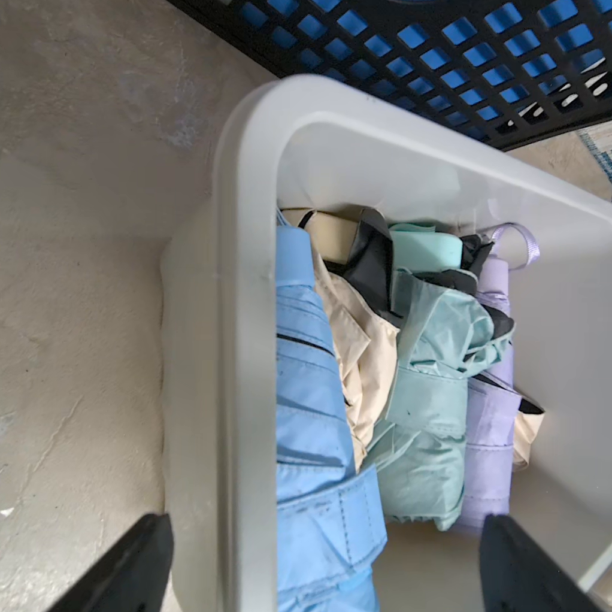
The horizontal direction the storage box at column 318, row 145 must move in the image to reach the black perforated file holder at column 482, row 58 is right.
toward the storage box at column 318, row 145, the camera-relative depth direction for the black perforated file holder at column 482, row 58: closer
